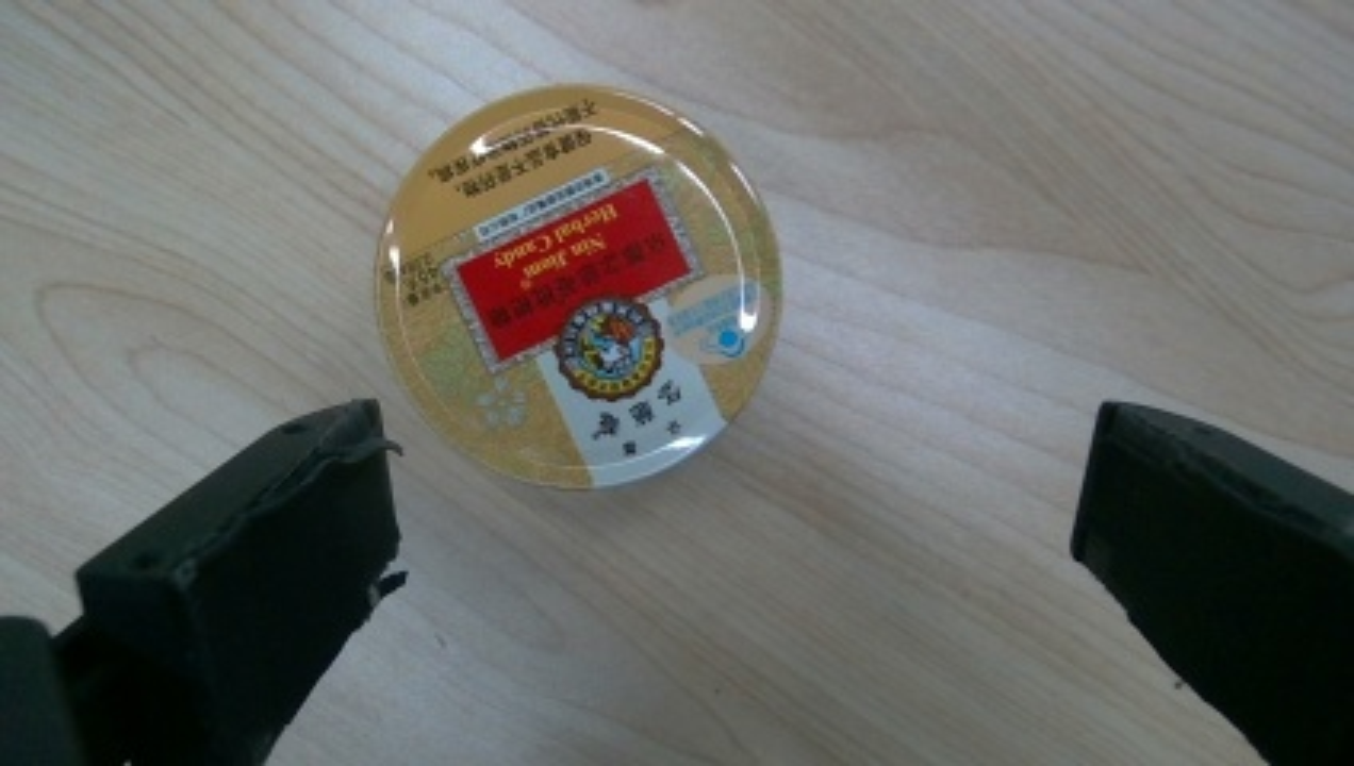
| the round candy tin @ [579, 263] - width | 67 mm |
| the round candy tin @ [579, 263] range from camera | 118 mm |
